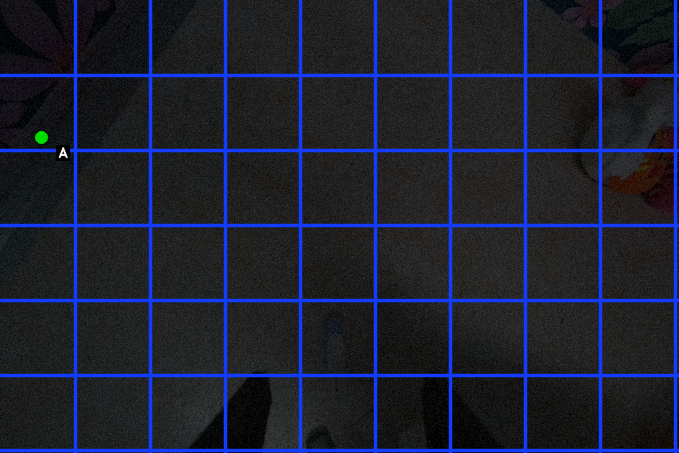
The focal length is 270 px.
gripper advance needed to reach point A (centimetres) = 18.0
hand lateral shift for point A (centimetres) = left: 26.9
